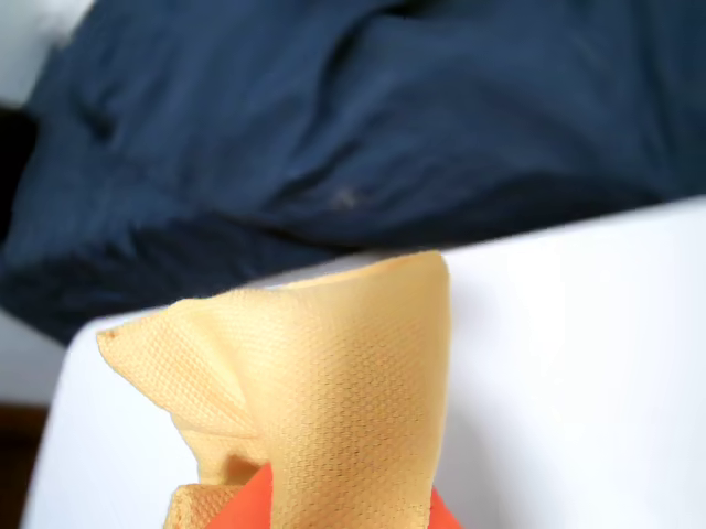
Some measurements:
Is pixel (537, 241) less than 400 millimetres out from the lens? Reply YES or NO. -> YES
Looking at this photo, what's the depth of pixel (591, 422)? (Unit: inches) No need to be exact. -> 7 inches
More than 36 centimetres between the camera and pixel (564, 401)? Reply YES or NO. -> NO
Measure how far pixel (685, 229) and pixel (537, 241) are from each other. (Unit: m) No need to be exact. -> 0.08 metres
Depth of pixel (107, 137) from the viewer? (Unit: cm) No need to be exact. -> 47 centimetres
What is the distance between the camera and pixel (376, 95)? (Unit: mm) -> 323 millimetres
